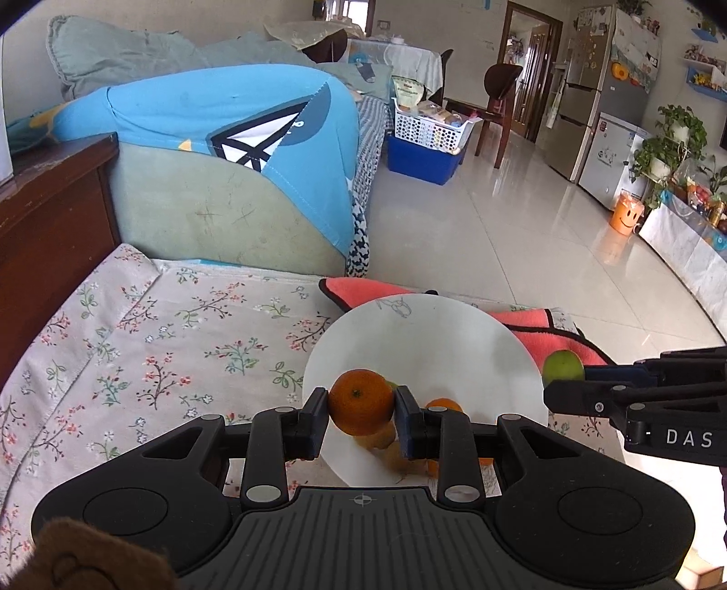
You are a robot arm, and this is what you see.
Which is further into the scene, pixel 652,283 or pixel 612,87?
pixel 612,87
Q: distance between pixel 540,161 and pixel 202,462 in centimeters?
369.6 cm
Which would the camera see as farther away: pixel 422,284 or pixel 483,259?
pixel 483,259
Tell me which of pixel 540,161 and pixel 421,580 is more distant from the lens.
pixel 540,161
Give the depth of pixel 202,462 relative to the camera. Use centimeters.
6.9 cm
